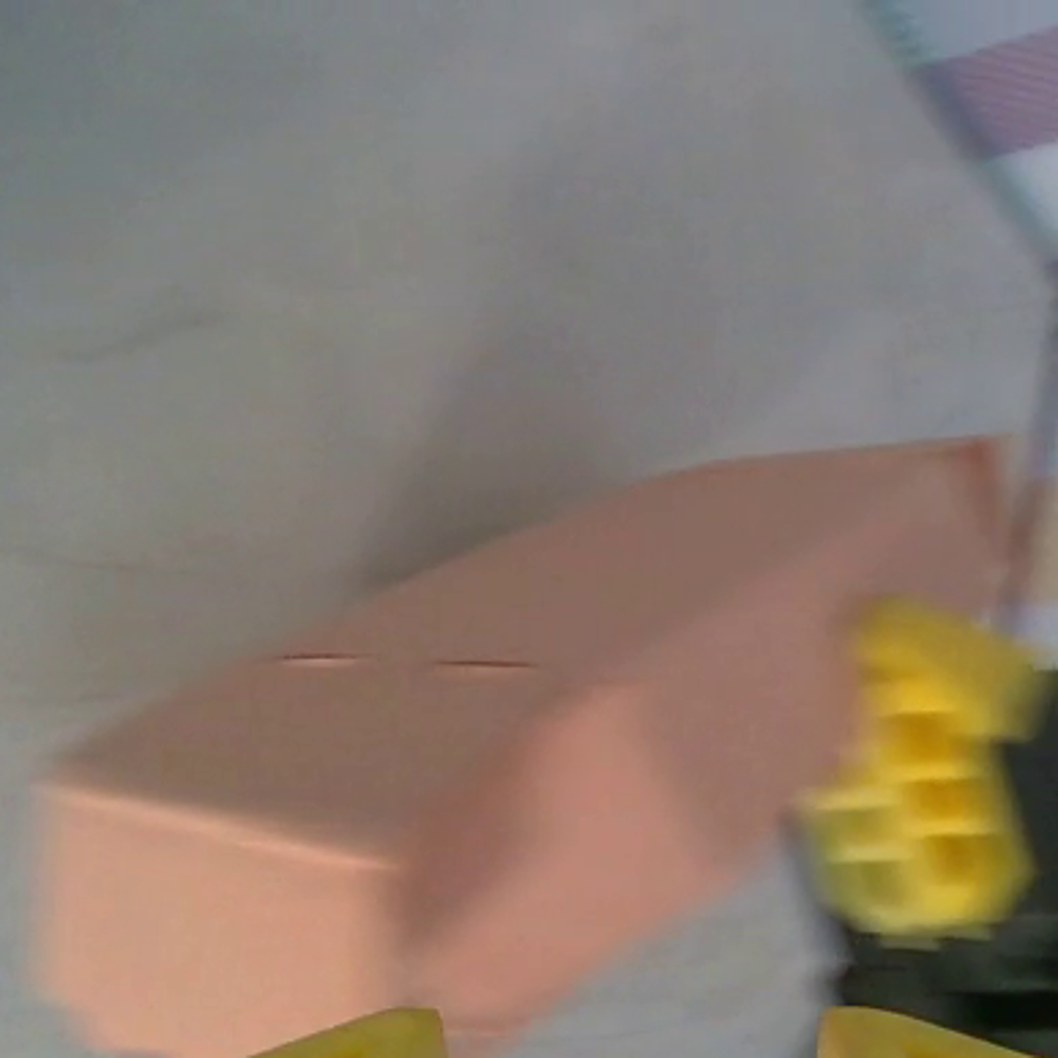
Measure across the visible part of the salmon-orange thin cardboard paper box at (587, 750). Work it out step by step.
Real size: about 23.3 cm
Endpoints: (69, 1010), (1001, 544)
Apparent size = sqrt((1001 - 69)^2 + (1010 - 544)^2) = 1042 px
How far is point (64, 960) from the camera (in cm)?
18.2
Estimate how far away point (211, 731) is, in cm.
18.4
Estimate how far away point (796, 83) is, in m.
0.434
